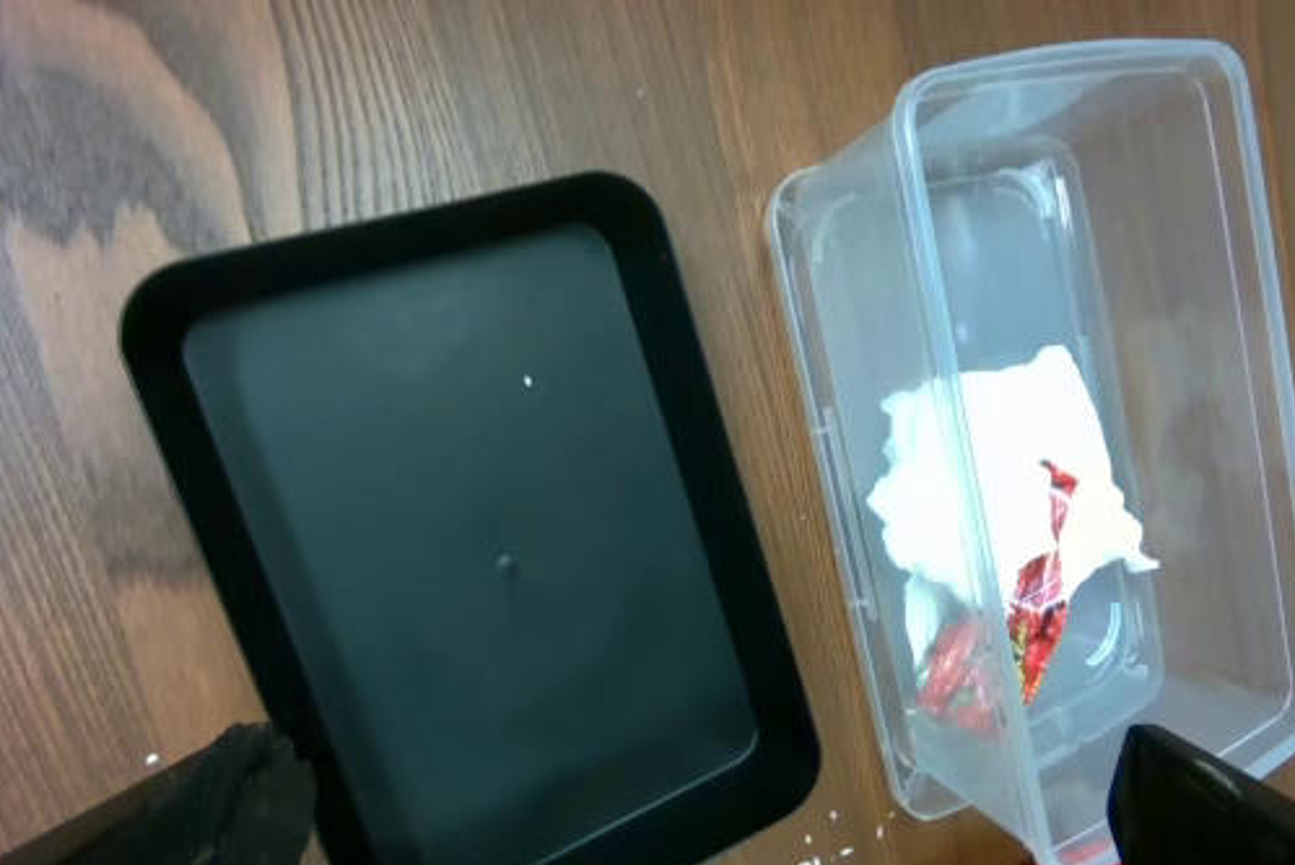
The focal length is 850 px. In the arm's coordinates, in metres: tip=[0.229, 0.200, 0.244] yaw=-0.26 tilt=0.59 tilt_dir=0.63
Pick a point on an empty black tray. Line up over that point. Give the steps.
Empty black tray: at (478, 523)
Spot straight below the gripper: (451, 549)
Offset right in the image ~ 0.011 m
Offset up in the image ~ 0.010 m
Image right, in the arm's axes = (cos(yaw), sin(yaw)) = (cos(-0.26), sin(-0.26)) = (0.966, -0.257)
Image up, in the arm's axes = (-sin(yaw), cos(yaw)) = (0.257, 0.966)
Move = offset right * image right + offset up * image up = 0.011 * (0.966, -0.257) + 0.010 * (0.257, 0.966) = (0.013, 0.007) m
Target = tip + move = (0.229, 0.200) + (0.013, 0.007) = (0.242, 0.207) m
Length of the move = sqrt(0.013**2 + 0.007**2) = 0.015 m
Lined up before moving (within 0.02 m)? 0.015 < 0.02, so yes
